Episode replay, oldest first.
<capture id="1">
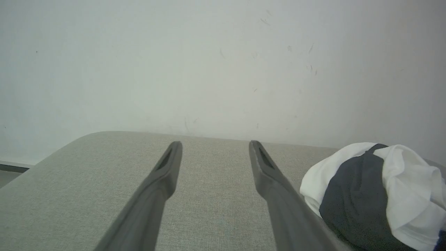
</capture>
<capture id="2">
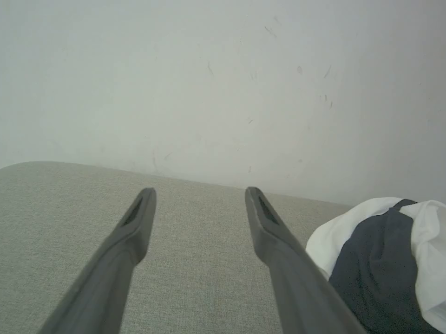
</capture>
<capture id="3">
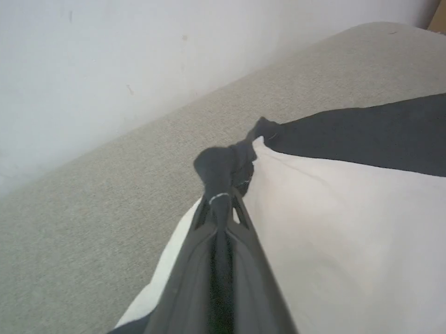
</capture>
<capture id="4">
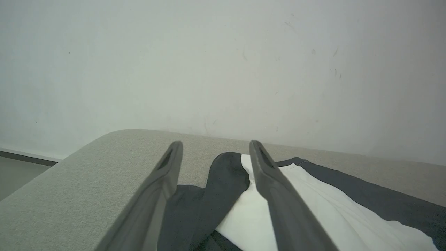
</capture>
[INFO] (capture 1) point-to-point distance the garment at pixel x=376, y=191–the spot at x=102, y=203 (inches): 14.7
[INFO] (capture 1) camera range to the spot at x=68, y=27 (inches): 20.7
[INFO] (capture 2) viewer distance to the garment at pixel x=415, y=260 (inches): 7.9
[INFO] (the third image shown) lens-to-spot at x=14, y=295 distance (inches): 7.5
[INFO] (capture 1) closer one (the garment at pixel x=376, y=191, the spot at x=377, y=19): garment at pixel x=376, y=191
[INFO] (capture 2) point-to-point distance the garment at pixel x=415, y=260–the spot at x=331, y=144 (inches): 17.4
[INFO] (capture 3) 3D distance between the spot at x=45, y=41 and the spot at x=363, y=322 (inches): 18.0
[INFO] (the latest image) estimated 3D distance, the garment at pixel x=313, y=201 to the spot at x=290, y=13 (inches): 18.8
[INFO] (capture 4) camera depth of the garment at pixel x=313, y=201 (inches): 10.1
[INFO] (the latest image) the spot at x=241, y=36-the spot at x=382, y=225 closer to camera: spot at x=382, y=225
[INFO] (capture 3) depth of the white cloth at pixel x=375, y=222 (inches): 6.9
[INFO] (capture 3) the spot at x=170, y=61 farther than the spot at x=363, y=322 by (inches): 10.8
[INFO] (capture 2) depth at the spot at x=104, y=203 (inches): 13.8
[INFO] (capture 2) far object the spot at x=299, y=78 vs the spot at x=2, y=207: spot at x=299, y=78
